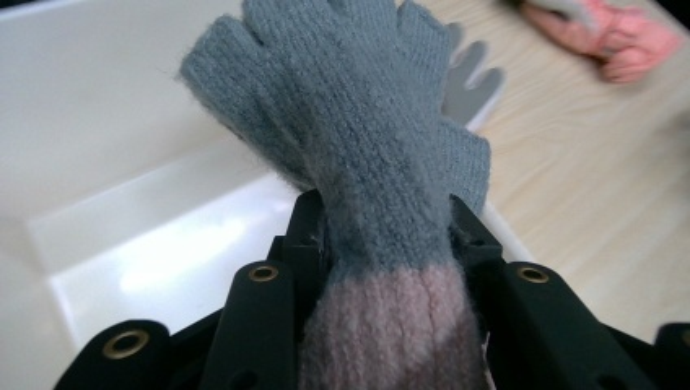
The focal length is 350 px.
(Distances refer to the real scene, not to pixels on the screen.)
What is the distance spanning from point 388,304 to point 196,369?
0.04 m

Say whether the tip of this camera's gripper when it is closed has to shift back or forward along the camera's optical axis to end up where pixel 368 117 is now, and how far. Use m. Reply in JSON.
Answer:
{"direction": "back", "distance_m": 0.025}

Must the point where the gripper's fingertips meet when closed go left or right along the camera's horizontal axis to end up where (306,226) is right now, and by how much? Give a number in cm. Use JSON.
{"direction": "left", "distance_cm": 1.9}

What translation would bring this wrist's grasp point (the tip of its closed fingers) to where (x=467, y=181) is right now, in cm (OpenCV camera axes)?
(3.5, -1.3, 1.4)

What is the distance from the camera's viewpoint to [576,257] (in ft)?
1.03

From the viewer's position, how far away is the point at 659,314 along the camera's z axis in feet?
1.00

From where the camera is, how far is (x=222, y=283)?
0.843 feet

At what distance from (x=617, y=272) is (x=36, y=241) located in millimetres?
469

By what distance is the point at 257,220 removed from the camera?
279 millimetres

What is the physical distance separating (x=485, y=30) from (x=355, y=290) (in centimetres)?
43.3

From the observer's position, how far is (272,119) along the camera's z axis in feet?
0.31

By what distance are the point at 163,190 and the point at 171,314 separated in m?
0.09

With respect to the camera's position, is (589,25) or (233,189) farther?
(589,25)

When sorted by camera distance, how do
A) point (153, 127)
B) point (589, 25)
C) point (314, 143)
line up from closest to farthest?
point (314, 143) < point (153, 127) < point (589, 25)

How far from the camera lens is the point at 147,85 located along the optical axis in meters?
0.22

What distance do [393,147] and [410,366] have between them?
0.05 metres

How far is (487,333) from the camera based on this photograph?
7.4 centimetres

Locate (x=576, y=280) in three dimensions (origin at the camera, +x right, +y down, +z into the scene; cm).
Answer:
(20.2, 7.4, 30.6)

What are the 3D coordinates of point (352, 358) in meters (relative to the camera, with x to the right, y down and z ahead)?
(0.001, 0.032, 0.068)

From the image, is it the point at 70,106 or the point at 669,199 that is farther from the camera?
the point at 669,199

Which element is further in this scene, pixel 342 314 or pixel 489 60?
pixel 489 60

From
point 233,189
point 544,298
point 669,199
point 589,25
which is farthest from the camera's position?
point 589,25

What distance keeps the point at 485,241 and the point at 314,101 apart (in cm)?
5.4

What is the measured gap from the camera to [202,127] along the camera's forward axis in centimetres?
27.4

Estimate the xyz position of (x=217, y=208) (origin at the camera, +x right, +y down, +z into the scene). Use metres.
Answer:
(-0.100, 0.011, 0.277)

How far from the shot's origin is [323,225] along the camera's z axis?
0.294ft

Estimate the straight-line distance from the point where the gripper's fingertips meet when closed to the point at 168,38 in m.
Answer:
0.17
